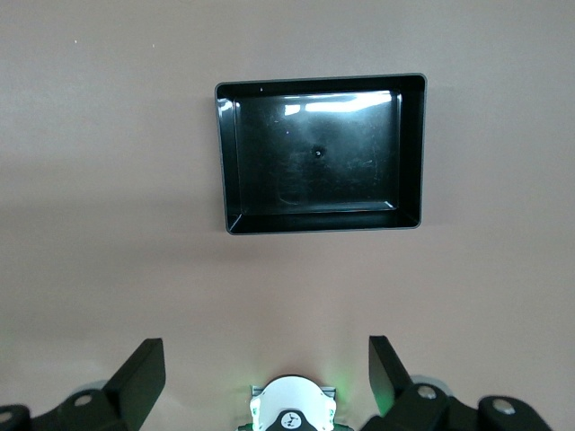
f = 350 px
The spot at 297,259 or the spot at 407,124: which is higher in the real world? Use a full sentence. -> The one that's higher is the spot at 407,124.
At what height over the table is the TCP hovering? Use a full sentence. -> The tool tip's height over the table is 50.6 cm.
